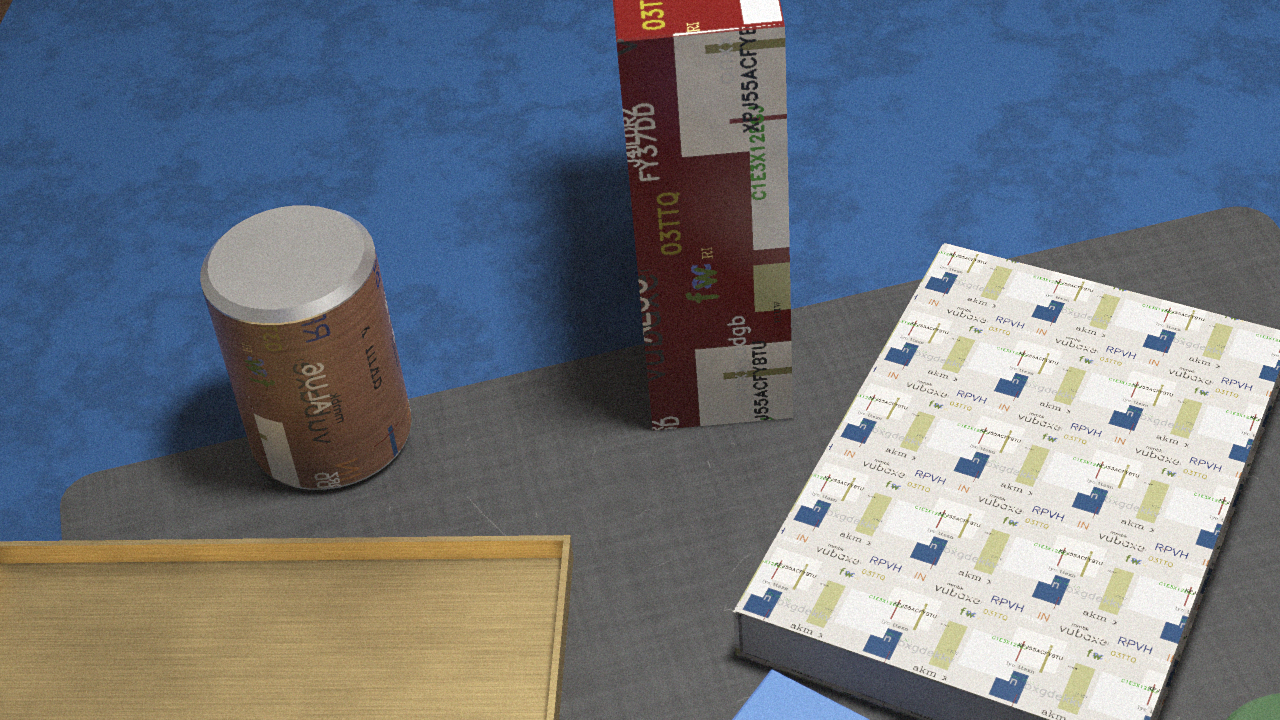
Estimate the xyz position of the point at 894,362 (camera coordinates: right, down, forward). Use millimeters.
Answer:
(113, 1, 863)

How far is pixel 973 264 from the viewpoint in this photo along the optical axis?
2.969 feet

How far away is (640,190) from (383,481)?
7.48 inches

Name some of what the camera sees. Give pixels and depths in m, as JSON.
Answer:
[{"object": "can", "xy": [308, 345], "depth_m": 0.806}]

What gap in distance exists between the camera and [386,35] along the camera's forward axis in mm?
1124

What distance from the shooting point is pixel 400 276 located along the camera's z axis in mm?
973

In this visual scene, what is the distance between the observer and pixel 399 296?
3.157 feet

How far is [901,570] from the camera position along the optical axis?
779 mm

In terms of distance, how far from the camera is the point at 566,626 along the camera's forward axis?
804 millimetres

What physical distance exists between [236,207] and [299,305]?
24.4 centimetres

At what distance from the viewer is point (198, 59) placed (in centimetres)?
112.0

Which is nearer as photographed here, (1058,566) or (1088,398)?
(1058,566)

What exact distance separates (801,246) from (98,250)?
361 millimetres

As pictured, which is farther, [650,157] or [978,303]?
[978,303]

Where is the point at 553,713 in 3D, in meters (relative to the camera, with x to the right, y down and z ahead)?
(-0.034, 0.138, 0.759)

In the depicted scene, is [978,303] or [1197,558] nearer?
[1197,558]

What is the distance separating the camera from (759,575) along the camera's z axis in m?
0.782

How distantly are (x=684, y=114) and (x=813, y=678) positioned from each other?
0.754ft
